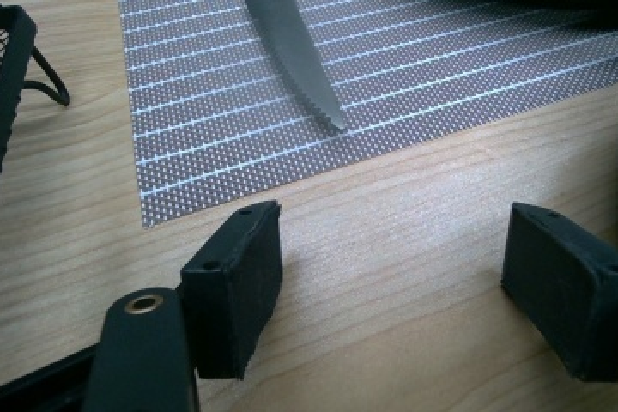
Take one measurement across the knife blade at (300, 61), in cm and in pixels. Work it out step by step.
Actual size ≈ 1.5 cm
Edges: (283, 70), (318, 54)
Size in the image = √((318 − 283)² + (70 − 54)²) = 38 px
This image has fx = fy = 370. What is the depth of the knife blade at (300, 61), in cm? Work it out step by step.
Depth = focal length × actual size ÷ size in the image = 370 × 1.5 ÷ 38 = 14.6 cm
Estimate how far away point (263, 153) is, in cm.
12.6
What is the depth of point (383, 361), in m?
0.093
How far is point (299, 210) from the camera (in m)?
0.115
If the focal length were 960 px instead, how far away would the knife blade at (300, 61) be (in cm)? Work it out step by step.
Depth = focal length × actual size ÷ size in the image = 960 × 1.5 ÷ 38 = 37.9 cm
